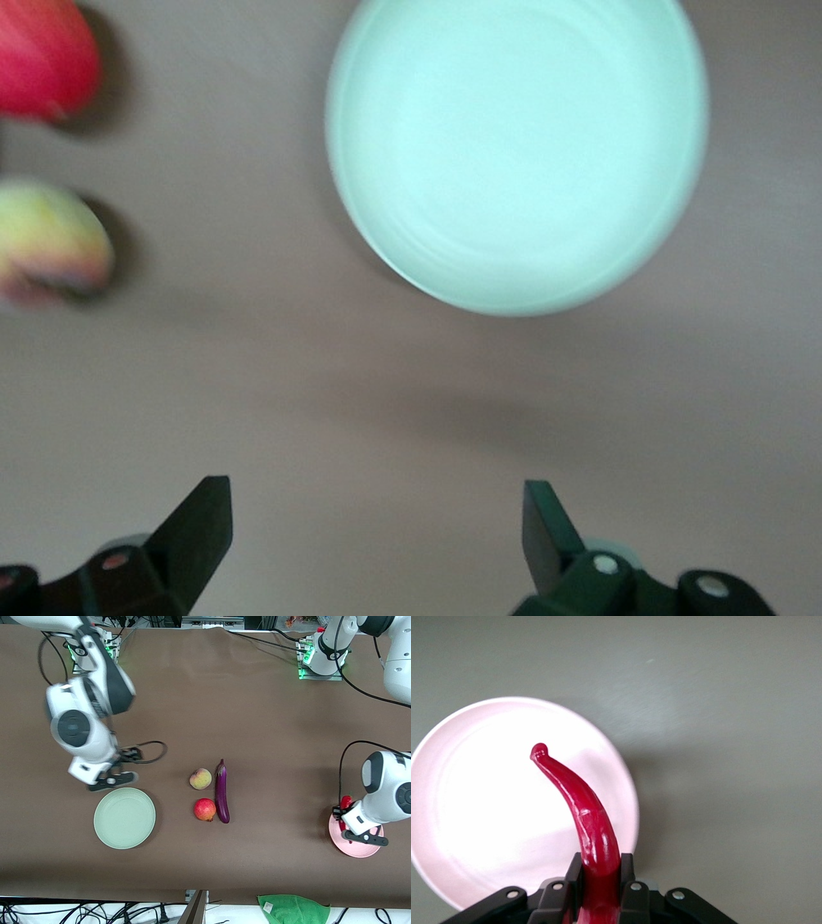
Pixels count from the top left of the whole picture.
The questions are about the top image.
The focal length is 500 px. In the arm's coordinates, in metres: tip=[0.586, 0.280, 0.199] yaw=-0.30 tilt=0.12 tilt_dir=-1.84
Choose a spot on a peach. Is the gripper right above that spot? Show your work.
Peach: at (50, 245)
Where the gripper would land: (396, 328)
Error right in the image ≈ -0.190 m
Error up in the image ≈ 0.070 m
Image right, in the arm's axes = (cos(yaw), sin(yaw)) = (cos(-0.30), sin(-0.30)) = (0.955, -0.296)
Image up, in the arm's axes = (-sin(yaw), cos(yaw)) = (0.296, 0.955)
Move = error right * image right + error up * image up = -0.190 * (0.955, -0.296) + 0.070 * (0.296, 0.955) = (-0.161, 0.123) m
Goal = tip + move = (0.586, 0.280) + (-0.161, 0.123) = (0.425, 0.403) m
Distance to move = sqrt((-0.161)^2 + 0.123^2) = 0.203 m
Lined up (within 0.02 m)? 0.203 >= 0.02, so no
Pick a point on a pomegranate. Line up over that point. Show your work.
Pomegranate: at (44, 58)
Where the gripper would land: (396, 328)
Error right in the image ≈ -0.180 m
Error up in the image ≈ 0.167 m
Image right, in the arm's axes = (cos(yaw), sin(yaw)) = (cos(-0.30), sin(-0.30)) = (0.955, -0.296)
Image up, in the arm's axes = (-sin(yaw), cos(yaw)) = (0.296, 0.955)
Move = error right * image right + error up * image up = -0.180 * (0.955, -0.296) + 0.167 * (0.296, 0.955) = (-0.122, 0.213) m
Goal = tip + move = (0.586, 0.280) + (-0.122, 0.213) = (0.464, 0.493) m
Distance to move = sqrt((-0.122)^2 + 0.213^2) = 0.245 m
Lined up before the move (within 0.02 m)? 0.245 >= 0.02, so no
